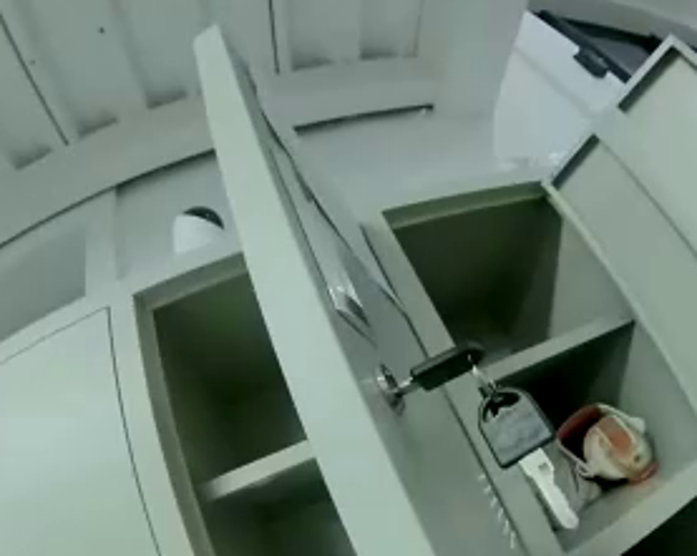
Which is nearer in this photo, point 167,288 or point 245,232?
point 245,232

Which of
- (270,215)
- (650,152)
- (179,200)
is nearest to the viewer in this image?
(270,215)

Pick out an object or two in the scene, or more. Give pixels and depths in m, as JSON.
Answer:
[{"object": "half-open locker door", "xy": [303, 252], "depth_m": 0.132}]

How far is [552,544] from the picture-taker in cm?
23.2

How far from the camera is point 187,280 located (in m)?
0.442

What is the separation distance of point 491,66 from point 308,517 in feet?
4.724

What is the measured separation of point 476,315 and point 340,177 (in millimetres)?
652

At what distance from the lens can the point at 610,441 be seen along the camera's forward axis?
374 mm

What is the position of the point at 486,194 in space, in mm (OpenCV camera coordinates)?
(177, -117, 504)

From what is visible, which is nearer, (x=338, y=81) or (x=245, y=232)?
(x=245, y=232)

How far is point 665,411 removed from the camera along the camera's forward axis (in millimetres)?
355

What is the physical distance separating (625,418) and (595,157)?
1.148 ft

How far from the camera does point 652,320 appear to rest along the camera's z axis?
0.368 metres

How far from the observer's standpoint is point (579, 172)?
466 mm

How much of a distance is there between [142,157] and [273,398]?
0.966 metres

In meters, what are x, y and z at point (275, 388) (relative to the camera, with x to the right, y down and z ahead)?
(-0.133, 0.187, 0.663)

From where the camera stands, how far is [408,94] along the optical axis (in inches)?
54.42

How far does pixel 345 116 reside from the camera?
1.382 m
